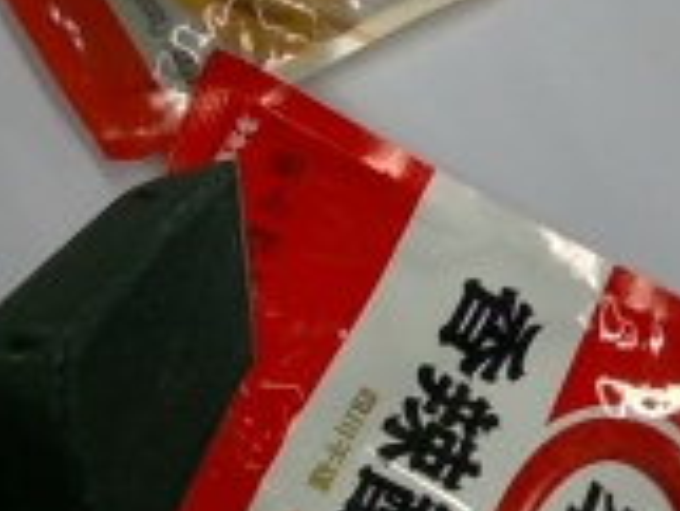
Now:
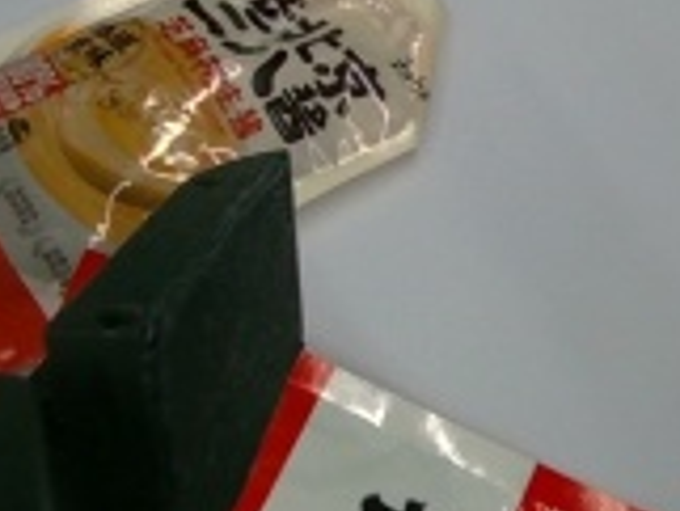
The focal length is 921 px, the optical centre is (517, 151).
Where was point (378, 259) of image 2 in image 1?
[469, 81]
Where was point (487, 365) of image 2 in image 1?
[570, 178]
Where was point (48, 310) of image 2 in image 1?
[178, 104]
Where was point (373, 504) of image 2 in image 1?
[474, 287]
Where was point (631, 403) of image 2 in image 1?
out of view
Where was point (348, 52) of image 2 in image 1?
out of view
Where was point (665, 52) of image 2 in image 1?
out of view
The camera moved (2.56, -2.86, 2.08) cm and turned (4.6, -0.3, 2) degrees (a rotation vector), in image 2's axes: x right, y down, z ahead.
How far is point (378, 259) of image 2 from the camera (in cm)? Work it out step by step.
Same point in image 1: (469, 81)
Lens distortion: small
With the camera's turn undone = (469, 81) rotated by (-4.6, 0.3, -2) degrees = (473, 157)
Disparity in y = 157 - 259 = -102 px
Pixels from centre = 157 - 151 = 6 px
Depth = (focal length * move down - pixels from centre * move ahead) / disparity = (921 * (-2.86) - 6 * 2.08) / (-102) = (-2634.06 - 12.48) / (-102) = -2646.54 / (-102) = 25.9 cm
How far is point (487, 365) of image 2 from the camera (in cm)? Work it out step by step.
Same point in image 1: (570, 178)
Lens distortion: small
With the camera's turn undone = (570, 178) rotated by (-4.6, 0.3, -2) degrees = (577, 250)
Disparity in y = 250 - 365 = -115 px
Pixels from centre = 250 - 151 = 99 px
Depth = (focal length * move down - pixels from centre * move ahead) / disparity = (921 * (-2.86) - 99 * 2.08) / (-115) = (-2634.06 - 205.92) / (-115) = -2839.98 / (-115) = 24.7 cm
